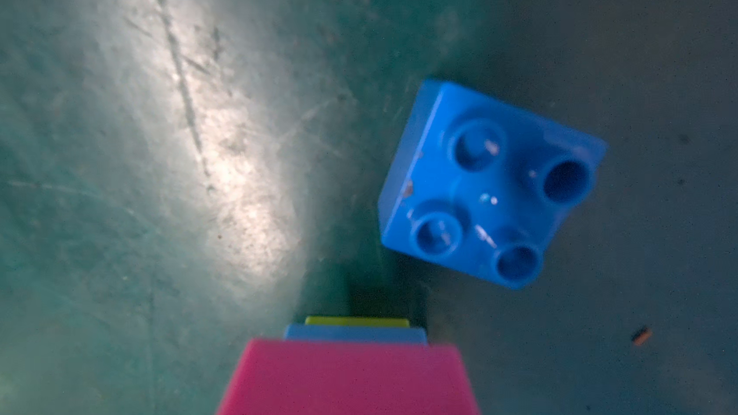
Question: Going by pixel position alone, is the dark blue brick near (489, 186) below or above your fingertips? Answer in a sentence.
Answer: In the shot, the dark blue brick near (489, 186) is above the fingertips.

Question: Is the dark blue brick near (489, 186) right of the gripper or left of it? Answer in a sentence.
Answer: Horizontally, the dark blue brick near (489, 186) is offset from the gripper to the right.

